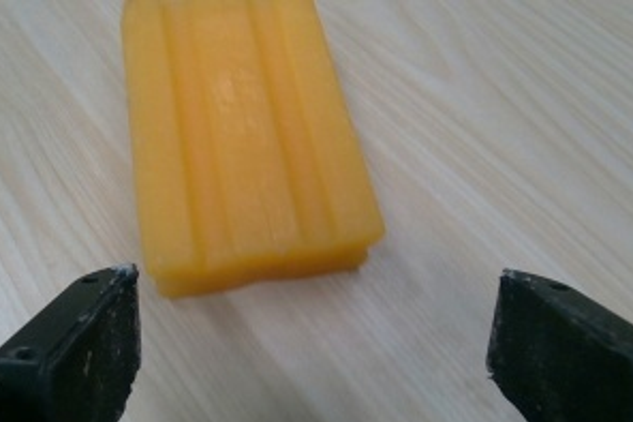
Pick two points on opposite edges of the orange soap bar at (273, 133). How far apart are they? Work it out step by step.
Real size ≈ 7.0 cm
Opposite edges: (133, 150), (350, 125)
Size in the image = sqrt((350 - 133)^2 + (150 - 125)^2) = 218 px
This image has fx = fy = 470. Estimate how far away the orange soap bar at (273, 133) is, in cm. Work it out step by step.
Depth = focal length * real size / size in the image = 470 * 7.0 / 218 = 15.1 cm
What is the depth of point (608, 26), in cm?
21.0
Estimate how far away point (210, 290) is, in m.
0.153
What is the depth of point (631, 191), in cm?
17.9
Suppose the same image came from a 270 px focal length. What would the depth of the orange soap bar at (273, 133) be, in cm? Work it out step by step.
Depth = focal length * real size / size in the image = 270 * 7.0 / 218 = 8.7 cm
